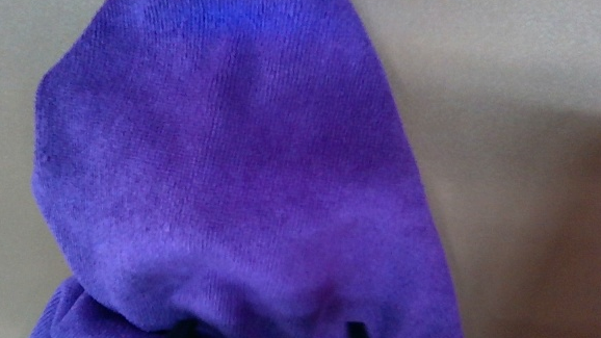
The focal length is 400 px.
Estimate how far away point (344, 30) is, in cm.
11.6
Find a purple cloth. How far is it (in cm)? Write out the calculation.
Pixel: (227, 177)
Opposite edges: (34, 192), (423, 192)
Apparent size = 423 - 34 = 389 px
Actual size ≈ 12.8 cm
Depth = focal length * actual size / apparent size = 400 * 12.8 / 389 = 13.2 cm
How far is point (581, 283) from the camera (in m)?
0.16
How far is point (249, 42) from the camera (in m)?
0.11
